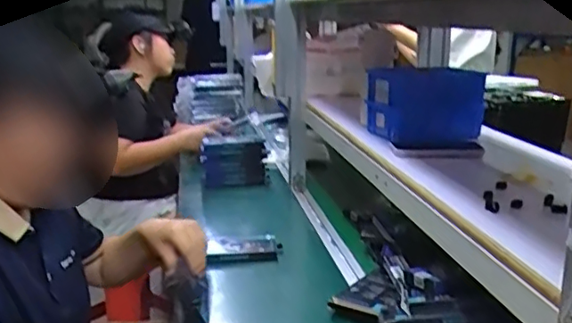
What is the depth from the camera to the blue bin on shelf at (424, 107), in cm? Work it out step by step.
Edge pixels: (364, 107), (484, 107)
Real size parallel to the image plane ≈ 22.4 cm
Size in the image = 484 - 364 = 120 px
Focal length ≈ 590 px
Distance from the camera = focal length * real size / size in the image = 590 * 22.4 / 120 = 110.1 cm
